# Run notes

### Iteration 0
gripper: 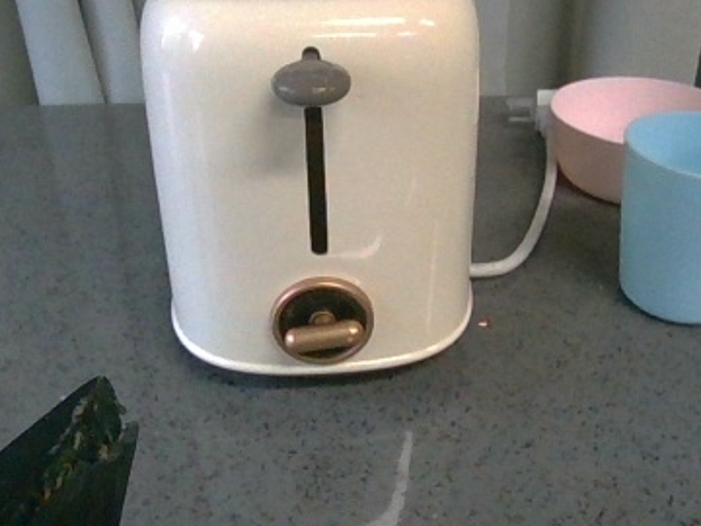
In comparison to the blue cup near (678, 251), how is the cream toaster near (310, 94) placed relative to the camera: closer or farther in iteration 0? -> Closer

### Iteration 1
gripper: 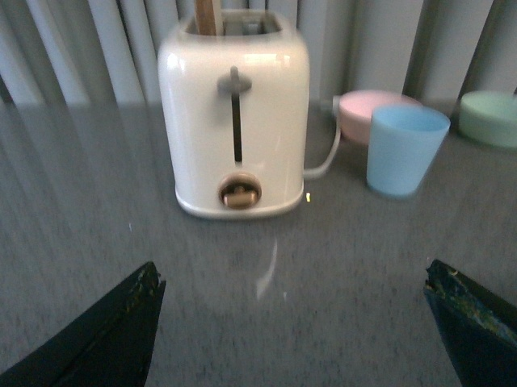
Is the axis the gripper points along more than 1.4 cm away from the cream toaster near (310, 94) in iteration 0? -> Yes
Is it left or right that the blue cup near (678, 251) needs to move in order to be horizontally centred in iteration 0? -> Left

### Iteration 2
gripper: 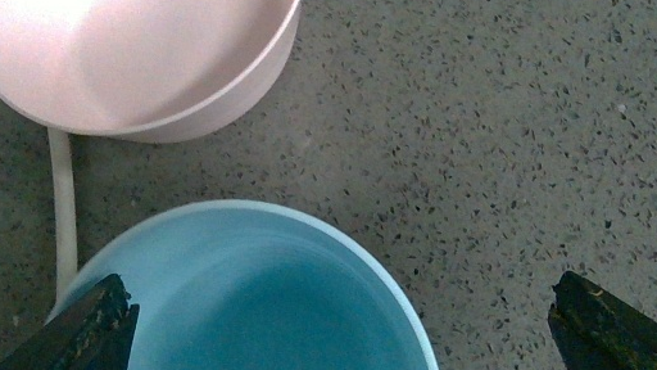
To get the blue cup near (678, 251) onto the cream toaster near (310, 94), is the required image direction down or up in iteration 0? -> Up
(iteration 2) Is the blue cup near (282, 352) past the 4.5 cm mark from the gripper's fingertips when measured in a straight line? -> Yes
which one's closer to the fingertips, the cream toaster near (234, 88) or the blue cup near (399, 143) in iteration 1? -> The cream toaster
